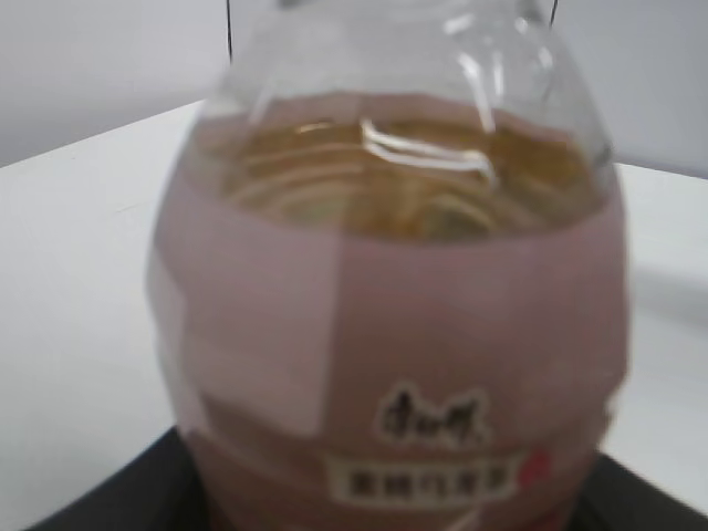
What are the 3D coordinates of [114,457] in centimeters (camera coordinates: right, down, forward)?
(-10.1, 8.9, 23.2)

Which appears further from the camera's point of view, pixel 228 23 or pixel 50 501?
pixel 228 23

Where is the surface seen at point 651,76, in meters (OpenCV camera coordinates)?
(0.275, -0.158, 0.509)

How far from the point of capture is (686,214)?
45.4cm

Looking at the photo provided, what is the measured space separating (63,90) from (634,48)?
1.869 ft

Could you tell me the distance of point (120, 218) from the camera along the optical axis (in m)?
0.409

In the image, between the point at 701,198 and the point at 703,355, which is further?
the point at 701,198

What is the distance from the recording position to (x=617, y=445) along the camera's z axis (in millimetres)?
246

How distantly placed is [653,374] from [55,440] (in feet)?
0.950

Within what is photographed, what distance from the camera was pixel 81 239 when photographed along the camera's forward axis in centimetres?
38.0

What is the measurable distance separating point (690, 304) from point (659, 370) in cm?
7.8

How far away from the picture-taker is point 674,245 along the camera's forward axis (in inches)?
16.00

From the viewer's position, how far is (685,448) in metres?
0.246

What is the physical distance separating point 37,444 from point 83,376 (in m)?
0.041

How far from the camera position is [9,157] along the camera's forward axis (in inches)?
21.80

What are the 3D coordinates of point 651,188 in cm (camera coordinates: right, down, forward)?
(26.7, -5.3, 49.5)

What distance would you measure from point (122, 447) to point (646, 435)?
0.768 feet

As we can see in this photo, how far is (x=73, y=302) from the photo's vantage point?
321mm

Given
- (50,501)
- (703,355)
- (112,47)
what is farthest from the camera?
(112,47)

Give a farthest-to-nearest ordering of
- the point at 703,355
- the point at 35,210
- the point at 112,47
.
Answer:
the point at 112,47 → the point at 35,210 → the point at 703,355

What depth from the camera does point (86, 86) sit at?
600 mm

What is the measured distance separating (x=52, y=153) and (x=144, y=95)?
0.185m

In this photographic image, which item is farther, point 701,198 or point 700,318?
point 701,198
